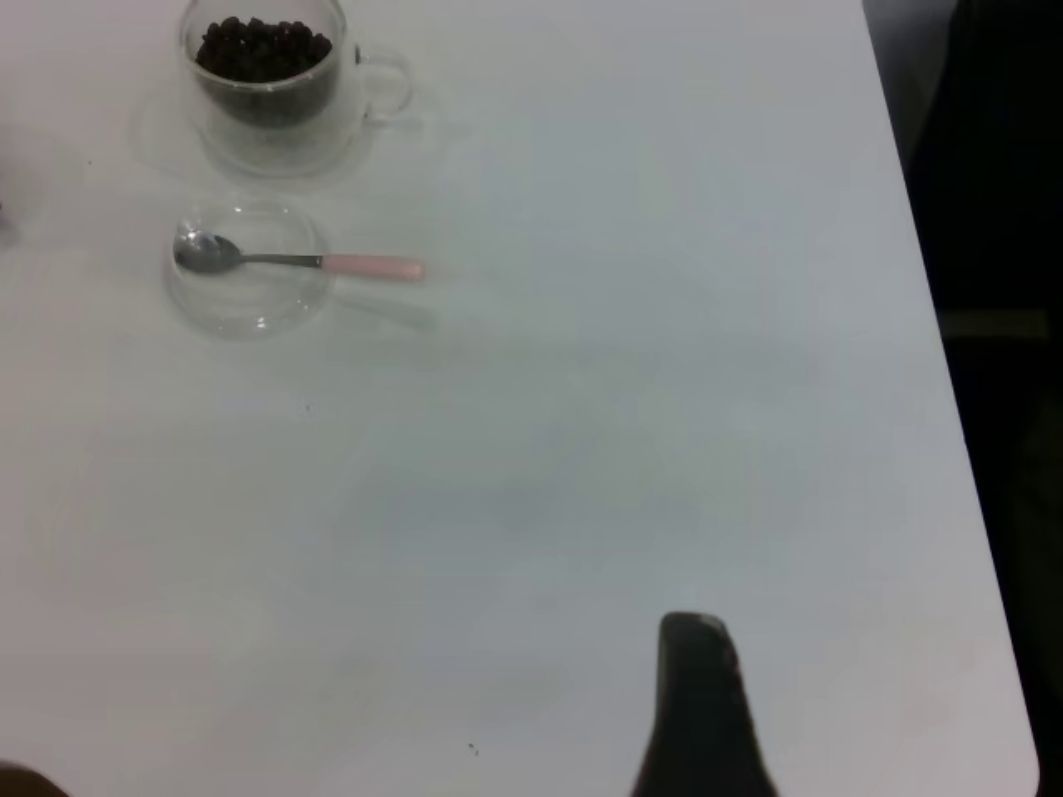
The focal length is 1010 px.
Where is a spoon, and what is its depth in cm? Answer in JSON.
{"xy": [205, 253], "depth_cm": 55.0}
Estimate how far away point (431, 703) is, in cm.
44.6
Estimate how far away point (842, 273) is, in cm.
57.0
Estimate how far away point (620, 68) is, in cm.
63.5
